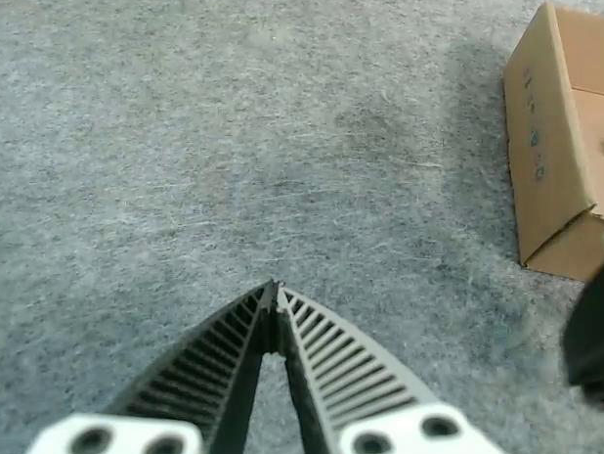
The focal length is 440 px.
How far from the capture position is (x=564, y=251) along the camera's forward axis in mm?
196

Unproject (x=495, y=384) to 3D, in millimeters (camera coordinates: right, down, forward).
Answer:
(80, 65, 184)

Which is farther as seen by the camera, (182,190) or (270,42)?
(270,42)

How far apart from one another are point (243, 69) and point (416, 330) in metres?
0.190

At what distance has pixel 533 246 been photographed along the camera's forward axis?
207 mm

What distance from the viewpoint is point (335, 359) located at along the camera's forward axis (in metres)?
0.098

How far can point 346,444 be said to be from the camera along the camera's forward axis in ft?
0.239

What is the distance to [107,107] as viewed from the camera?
25.5 cm

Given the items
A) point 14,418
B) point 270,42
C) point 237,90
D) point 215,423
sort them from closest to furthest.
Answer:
point 215,423 < point 14,418 < point 237,90 < point 270,42

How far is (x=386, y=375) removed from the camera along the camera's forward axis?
0.299ft

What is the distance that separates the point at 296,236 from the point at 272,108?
3.58 inches

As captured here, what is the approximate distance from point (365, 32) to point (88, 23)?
188 mm

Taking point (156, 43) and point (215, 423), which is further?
point (156, 43)

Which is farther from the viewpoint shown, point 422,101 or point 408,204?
point 422,101

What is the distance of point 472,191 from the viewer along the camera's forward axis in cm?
24.0

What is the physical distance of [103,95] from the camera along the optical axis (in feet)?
0.851

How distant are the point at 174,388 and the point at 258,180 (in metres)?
0.156

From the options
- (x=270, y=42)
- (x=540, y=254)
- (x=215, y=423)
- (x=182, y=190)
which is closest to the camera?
(x=215, y=423)

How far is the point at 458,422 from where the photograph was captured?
0.249 feet

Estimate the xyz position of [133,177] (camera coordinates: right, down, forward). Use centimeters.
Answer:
(-8.7, -2.6, 22.9)

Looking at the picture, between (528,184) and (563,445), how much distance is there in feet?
0.395

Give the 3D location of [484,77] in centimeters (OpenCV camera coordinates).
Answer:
(12.2, -10.0, 29.6)
